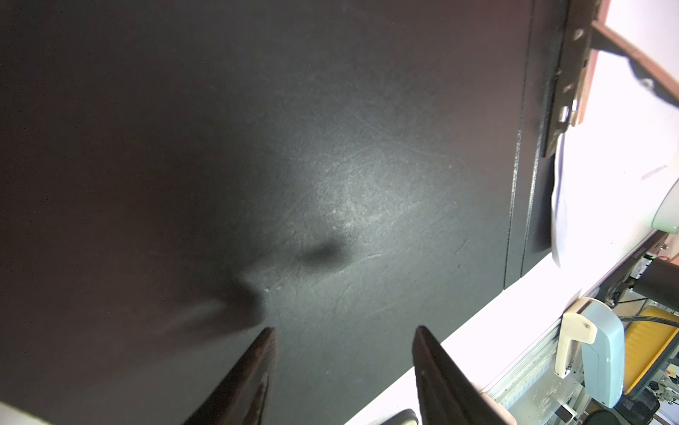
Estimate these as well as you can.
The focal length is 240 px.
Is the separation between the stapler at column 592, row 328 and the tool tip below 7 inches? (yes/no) no
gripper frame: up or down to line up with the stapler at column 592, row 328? down
